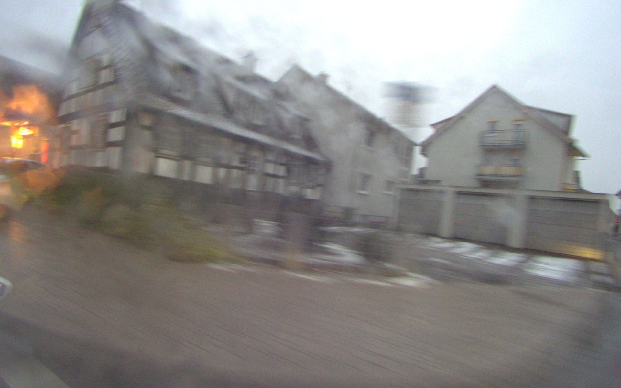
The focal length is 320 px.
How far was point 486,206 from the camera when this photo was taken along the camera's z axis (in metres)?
15.1

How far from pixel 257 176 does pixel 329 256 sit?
9813 mm

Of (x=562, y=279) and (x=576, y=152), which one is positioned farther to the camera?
(x=576, y=152)

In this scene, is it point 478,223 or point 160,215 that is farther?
point 478,223

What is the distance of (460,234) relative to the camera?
15.8m

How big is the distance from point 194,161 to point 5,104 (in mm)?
25064

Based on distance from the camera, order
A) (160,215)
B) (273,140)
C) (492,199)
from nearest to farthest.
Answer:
(160,215)
(492,199)
(273,140)

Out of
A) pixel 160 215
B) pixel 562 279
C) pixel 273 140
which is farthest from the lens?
pixel 273 140

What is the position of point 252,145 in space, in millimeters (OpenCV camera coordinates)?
(-2917, -2688, 15744)

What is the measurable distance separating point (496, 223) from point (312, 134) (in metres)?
12.2

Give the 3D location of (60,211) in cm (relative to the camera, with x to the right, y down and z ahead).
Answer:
(-743, 24, 945)

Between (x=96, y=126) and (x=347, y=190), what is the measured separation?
13039 millimetres

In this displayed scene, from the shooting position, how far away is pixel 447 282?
703cm

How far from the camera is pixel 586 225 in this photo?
12716 millimetres

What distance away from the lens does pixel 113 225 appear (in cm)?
720

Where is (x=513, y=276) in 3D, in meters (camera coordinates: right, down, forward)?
(5.57, 1.95, 8.82)

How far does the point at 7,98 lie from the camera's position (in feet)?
86.8

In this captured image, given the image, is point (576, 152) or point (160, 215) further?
point (576, 152)

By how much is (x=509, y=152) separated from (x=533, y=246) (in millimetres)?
18076

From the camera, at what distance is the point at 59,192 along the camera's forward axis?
926 centimetres

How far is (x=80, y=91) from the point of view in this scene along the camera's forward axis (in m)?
14.2

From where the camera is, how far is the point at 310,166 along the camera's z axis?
19618 millimetres

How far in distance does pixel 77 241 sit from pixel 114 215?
123 centimetres
